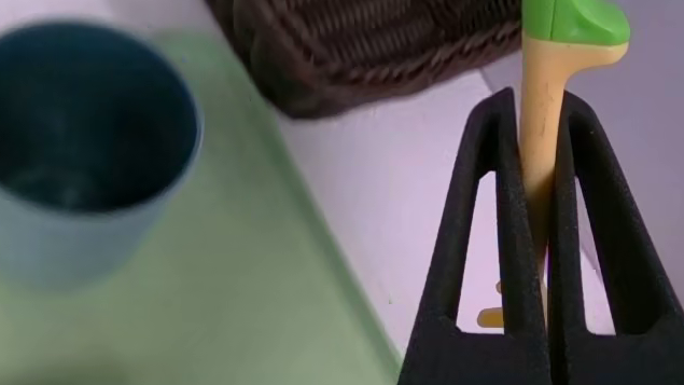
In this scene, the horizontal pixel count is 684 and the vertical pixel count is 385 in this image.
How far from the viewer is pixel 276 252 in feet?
1.17

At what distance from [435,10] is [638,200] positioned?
17.6cm

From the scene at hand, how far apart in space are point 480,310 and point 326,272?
95 millimetres

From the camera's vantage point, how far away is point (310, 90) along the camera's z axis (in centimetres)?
29.3

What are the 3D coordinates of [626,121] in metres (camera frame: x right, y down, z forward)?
(0.165, -0.041, 0.385)

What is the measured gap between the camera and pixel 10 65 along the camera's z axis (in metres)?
0.25

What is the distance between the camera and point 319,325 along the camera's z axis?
13.86 inches

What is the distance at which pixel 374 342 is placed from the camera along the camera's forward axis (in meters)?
0.36

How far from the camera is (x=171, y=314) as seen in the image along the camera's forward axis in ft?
1.08

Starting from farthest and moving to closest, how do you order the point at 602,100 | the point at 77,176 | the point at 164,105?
the point at 602,100 → the point at 77,176 → the point at 164,105

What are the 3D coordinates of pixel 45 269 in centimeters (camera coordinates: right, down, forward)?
(-10.4, 2.7, 27.5)

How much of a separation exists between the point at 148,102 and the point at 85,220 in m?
0.07

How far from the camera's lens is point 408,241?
0.40 metres

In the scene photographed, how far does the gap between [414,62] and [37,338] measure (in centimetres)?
18.9

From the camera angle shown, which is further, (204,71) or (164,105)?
(204,71)

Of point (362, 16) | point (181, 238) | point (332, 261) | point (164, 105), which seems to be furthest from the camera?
point (362, 16)

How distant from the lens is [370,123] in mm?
415

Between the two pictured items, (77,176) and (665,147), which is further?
(665,147)

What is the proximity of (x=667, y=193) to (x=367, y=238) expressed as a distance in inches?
6.85

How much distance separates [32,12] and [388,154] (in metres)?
0.19

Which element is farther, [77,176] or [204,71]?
[204,71]

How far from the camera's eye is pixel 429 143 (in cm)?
42.8

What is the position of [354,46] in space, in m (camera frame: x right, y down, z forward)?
(0.009, -0.086, 0.414)
